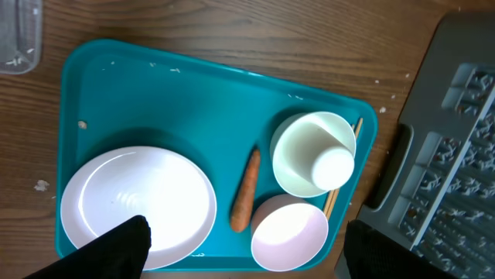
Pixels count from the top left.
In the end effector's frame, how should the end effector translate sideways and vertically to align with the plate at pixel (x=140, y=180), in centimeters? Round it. 14 cm to the left and 12 cm down
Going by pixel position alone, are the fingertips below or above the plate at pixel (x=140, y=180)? Below
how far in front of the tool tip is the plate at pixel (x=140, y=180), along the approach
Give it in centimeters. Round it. Roughly 19 cm
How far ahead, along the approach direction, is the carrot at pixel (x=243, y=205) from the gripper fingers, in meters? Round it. Roughly 0.21 m
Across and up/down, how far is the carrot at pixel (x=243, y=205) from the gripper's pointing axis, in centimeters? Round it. 1 cm to the left and 17 cm down
